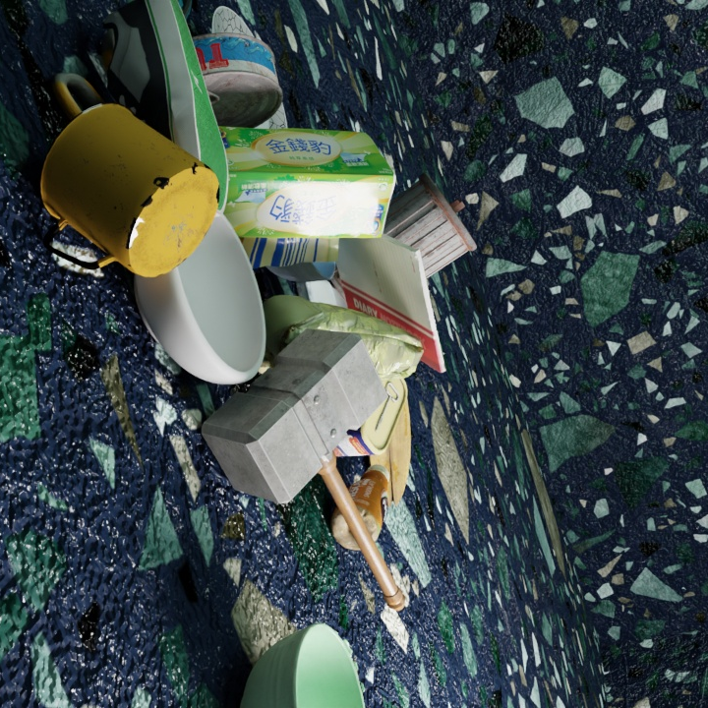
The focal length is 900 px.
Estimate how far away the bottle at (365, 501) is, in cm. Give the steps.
Endpoints: (372, 466), (351, 550)
Real size ≈ 10.9 cm
Size in the image = sqrt((372 - 351)^2 + (550 - 466)^2) = 87 px
Depth = focal length * real size / size in the image = 900 * 10.9 / 87 = 112.8 cm
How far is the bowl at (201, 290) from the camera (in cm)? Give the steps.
Endpoints: (177, 266), (258, 373)
Real size ≈ 11.9 cm
Size in the image = sqrt((258 - 177)^2 + (373 - 266)^2) = 134 px
Depth = focal length * real size / size in the image = 900 * 11.9 / 134 = 79.9 cm
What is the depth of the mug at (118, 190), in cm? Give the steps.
Endpoints: (40, 190), (219, 190)
Real size ≈ 13.4 cm
Size in the image = 219 - 40 = 179 px
Depth = focal length * real size / size in the image = 900 * 13.4 / 179 = 67.4 cm
